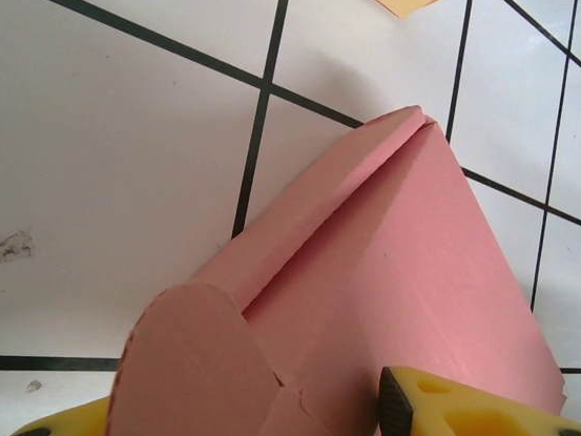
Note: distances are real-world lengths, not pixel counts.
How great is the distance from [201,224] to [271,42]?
70 millimetres

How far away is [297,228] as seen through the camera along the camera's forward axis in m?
0.104

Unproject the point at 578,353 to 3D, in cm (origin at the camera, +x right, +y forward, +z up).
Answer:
(20.0, 27.9, -9.4)

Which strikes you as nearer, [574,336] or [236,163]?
[236,163]

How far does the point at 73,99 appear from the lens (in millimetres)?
118

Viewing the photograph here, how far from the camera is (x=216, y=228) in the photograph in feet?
0.463

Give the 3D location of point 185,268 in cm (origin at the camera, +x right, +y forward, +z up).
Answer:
(-3.4, 13.6, -1.6)

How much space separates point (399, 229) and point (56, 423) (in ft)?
0.286

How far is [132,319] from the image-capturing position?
127 millimetres

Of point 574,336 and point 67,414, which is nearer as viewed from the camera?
point 67,414

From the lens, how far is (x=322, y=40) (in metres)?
0.163

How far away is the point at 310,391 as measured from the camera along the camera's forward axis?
0.254 ft

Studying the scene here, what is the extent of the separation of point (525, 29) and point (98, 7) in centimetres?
22.6

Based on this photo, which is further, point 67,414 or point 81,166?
point 81,166

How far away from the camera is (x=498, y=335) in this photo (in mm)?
147

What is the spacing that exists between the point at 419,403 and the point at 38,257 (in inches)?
4.09

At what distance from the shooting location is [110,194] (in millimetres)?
124
